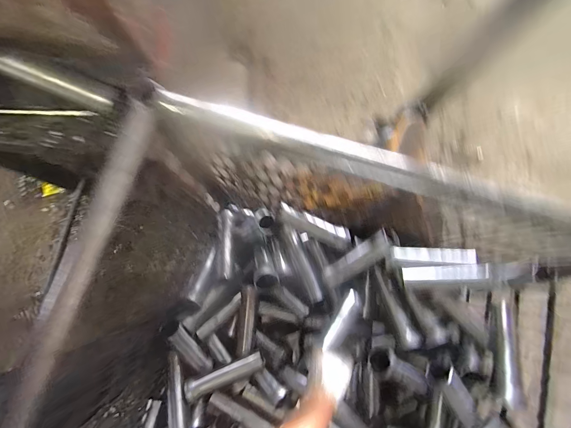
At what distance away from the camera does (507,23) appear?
1116 millimetres

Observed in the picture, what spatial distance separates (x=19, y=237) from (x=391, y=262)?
1.251m

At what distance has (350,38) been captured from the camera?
1.227 m

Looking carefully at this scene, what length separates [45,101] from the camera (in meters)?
0.521

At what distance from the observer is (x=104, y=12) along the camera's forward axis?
43.0 cm

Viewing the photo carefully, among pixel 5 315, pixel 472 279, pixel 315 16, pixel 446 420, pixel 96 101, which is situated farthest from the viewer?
pixel 315 16

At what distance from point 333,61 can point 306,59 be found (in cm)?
11.1

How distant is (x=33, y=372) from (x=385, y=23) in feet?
4.956

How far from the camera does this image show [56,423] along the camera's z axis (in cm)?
39.7

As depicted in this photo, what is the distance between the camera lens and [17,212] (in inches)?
41.96

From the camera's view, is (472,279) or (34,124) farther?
(472,279)

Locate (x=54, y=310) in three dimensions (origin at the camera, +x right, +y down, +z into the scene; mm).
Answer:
(-268, 112, 345)

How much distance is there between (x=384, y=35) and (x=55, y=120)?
1.232 meters

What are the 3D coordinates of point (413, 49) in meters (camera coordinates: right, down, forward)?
(0.539, -0.693, 1.251)

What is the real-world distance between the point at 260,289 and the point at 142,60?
518 mm

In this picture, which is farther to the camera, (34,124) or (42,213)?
(42,213)

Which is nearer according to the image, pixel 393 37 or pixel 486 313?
pixel 486 313

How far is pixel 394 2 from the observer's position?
1.261m

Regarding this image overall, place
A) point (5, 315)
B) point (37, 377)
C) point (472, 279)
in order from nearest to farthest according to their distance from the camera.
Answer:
1. point (37, 377)
2. point (472, 279)
3. point (5, 315)

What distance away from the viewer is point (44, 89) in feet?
1.666

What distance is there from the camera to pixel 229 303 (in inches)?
29.66

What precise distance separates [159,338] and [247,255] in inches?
11.06

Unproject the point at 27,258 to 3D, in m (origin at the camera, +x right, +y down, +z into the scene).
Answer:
(-0.906, 0.155, 1.044)
